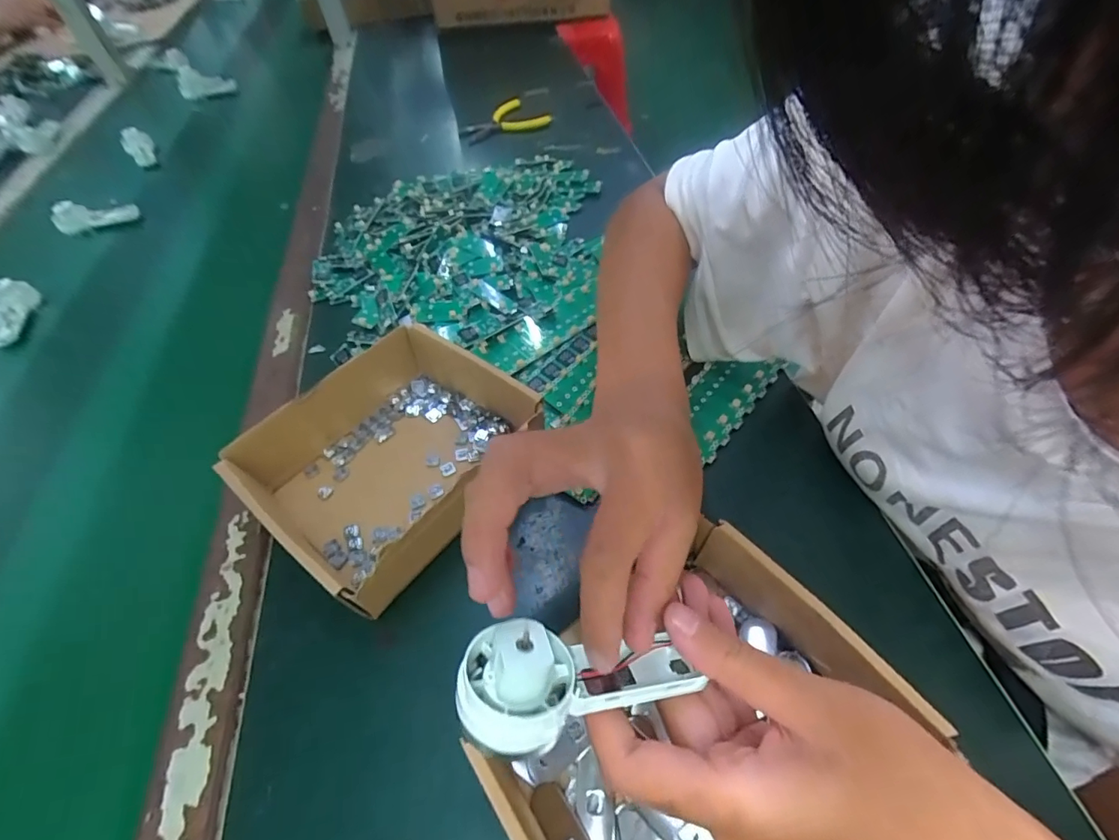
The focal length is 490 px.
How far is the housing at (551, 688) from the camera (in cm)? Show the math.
Edges: (459, 718), (667, 634)
Physical size across the view ≈ 8.1 cm
Apparent size = √((667 - 459)² + (718 - 634)²) = 224 px
Distance from the camera = focal length · physical size / apparent size = 490 · 8.1 / 224 = 17.7 cm
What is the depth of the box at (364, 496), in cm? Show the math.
Edges: (487, 361), (295, 561)
Physical size across the view ≈ 18.8 cm
Apparent size = √((487 - 295)² + (561 - 361)²) = 277 px
Distance from the camera = focal length · physical size / apparent size = 490 · 18.8 / 277 = 33.3 cm
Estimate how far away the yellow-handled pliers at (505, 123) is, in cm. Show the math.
Edges: (459, 133), (551, 114)
Physical size across the view ≈ 13.6 cm
Apparent size = √((551 - 459)² + (133 - 114)²) = 94 px
Distance from the camera = focal length · physical size / apparent size = 490 · 13.6 / 94 = 70.9 cm
